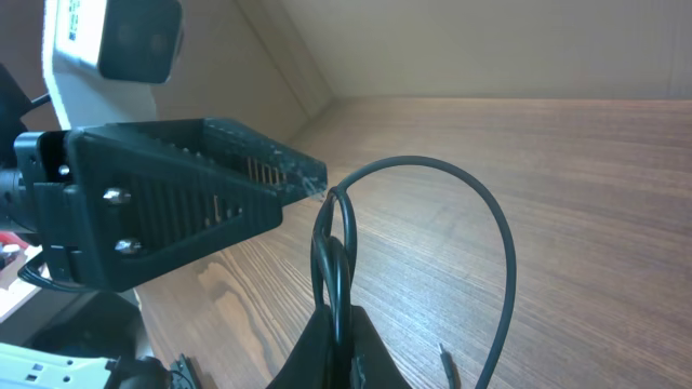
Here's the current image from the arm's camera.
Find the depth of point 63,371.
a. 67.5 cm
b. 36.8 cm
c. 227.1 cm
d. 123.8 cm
b
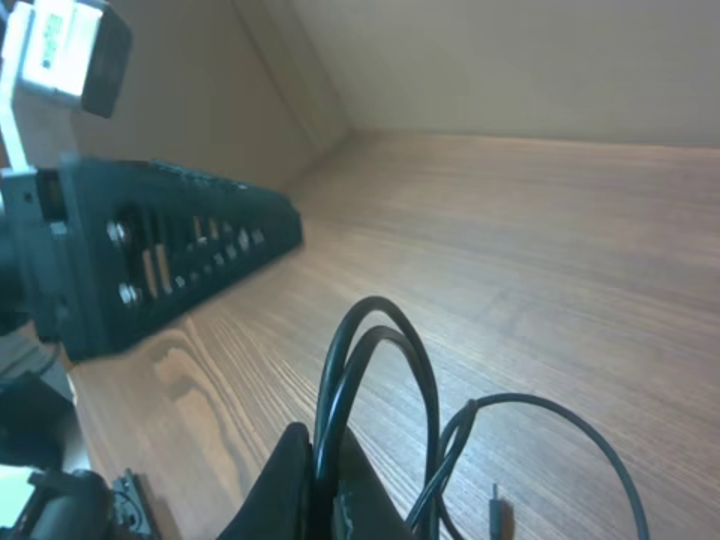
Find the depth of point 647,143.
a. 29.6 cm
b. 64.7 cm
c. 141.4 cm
b
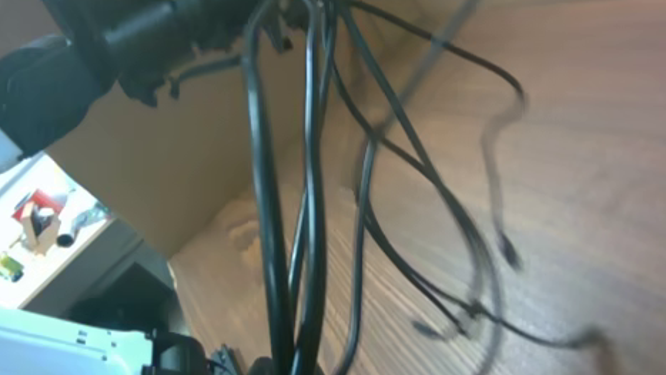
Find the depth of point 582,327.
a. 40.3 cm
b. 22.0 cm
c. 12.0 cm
a
